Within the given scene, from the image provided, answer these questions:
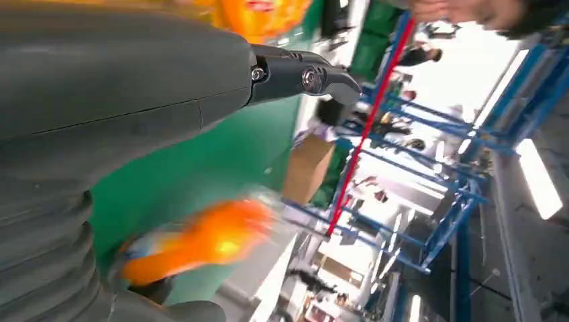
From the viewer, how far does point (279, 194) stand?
1.115 meters
